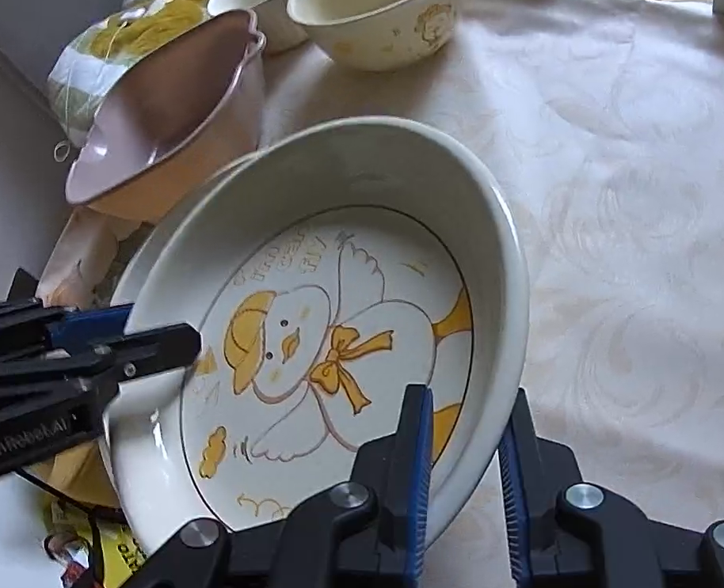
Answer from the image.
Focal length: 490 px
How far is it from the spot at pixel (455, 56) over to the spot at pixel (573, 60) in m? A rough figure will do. Approximately 0.07 metres.
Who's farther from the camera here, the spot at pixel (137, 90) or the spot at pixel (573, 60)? The spot at pixel (137, 90).
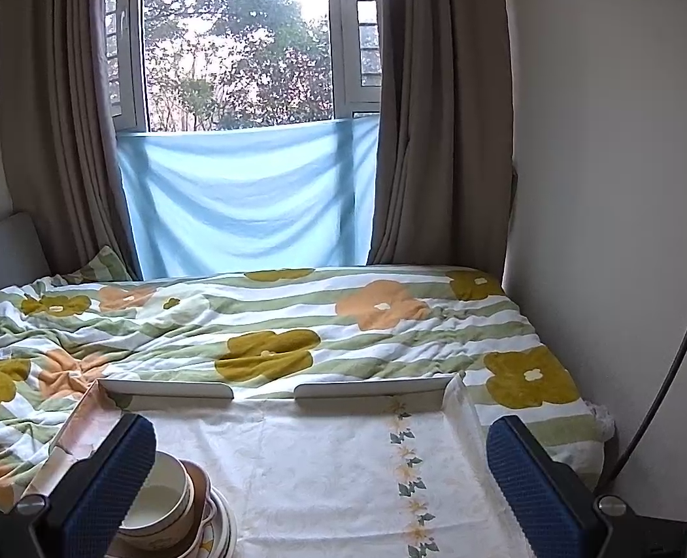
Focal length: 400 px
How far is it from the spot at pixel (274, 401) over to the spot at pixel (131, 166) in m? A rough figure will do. Approximately 1.40 metres.
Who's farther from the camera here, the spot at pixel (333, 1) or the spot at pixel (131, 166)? The spot at pixel (131, 166).
